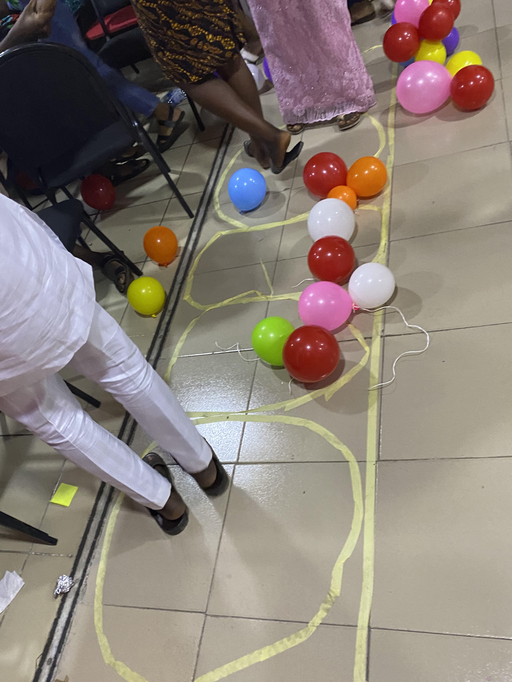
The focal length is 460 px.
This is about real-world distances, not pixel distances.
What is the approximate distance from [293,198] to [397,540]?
179 centimetres

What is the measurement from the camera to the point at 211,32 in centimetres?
204

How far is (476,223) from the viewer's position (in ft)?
6.43

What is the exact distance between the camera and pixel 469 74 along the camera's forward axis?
2279 millimetres

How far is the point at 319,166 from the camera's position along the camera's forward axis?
2.27 meters

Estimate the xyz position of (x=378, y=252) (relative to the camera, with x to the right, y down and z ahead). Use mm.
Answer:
(546, -397, 2070)

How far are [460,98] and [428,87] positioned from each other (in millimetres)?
173

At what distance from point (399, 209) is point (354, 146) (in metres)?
0.64

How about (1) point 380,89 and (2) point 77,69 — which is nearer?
(2) point 77,69

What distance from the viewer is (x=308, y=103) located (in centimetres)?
272

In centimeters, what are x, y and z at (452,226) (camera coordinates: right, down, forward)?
(85, -50, 200)

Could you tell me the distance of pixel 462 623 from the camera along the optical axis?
1205 millimetres

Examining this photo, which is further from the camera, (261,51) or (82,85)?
(261,51)

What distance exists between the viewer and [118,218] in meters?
3.04

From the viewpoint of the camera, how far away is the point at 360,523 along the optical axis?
1.44m

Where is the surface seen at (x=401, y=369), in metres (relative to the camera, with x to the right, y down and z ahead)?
(0.53, 0.10, 1.69)

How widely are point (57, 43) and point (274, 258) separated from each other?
53.2 inches

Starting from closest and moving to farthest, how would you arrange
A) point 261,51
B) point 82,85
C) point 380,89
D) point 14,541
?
point 14,541, point 82,85, point 380,89, point 261,51

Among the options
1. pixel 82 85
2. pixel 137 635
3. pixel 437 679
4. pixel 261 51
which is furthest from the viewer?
pixel 261 51

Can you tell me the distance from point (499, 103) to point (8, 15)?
308 centimetres

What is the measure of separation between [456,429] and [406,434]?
158mm

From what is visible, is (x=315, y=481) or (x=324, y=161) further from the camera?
(x=324, y=161)

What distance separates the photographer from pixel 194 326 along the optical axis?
87.0 inches
